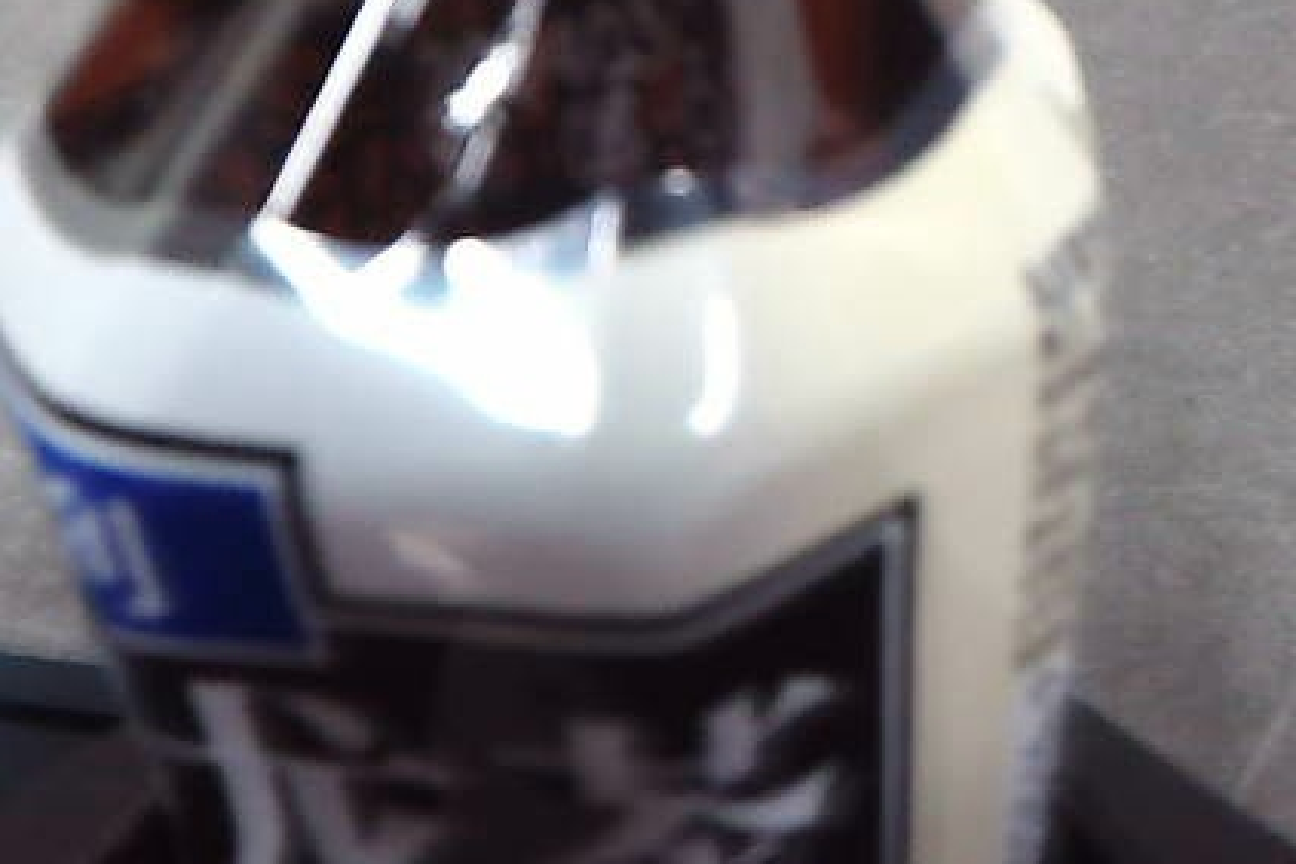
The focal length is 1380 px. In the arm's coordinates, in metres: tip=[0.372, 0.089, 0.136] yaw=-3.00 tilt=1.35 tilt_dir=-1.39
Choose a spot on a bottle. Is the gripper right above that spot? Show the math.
Bottle: at (556, 384)
Spot straight below the gripper: (620, 651)
Gap right in the picture ≈ 0.005 m (as if seen from straight overhead; perspective puts the point's pixel left of the landing spot)
Gap up in the picture ≈ -0.038 m (as if seen from straight overhead; perspective puts the point's pixel above the landing spot)
Picture right, in the arm's axes = (cos(yaw), sin(yaw)) = (cos(-3.00), sin(-3.00)) = (-0.990, -0.141)
Picture up, in the arm's axes = (-sin(yaw), cos(yaw)) = (0.141, -0.990)
Move = gap right × picture right + gap up × picture up = 0.005 × (-0.990, -0.141) + (-0.038) × (0.141, -0.990) = (-0.010, 0.037) m
New position = tip + move = (0.372, 0.089) + (-0.010, 0.037) = (0.362, 0.126) m
Length of the move = √((-0.010)² + 0.037²) = 0.038 m
Lined up (within 0.02 m)? 0.038 ≥ 0.02, so no
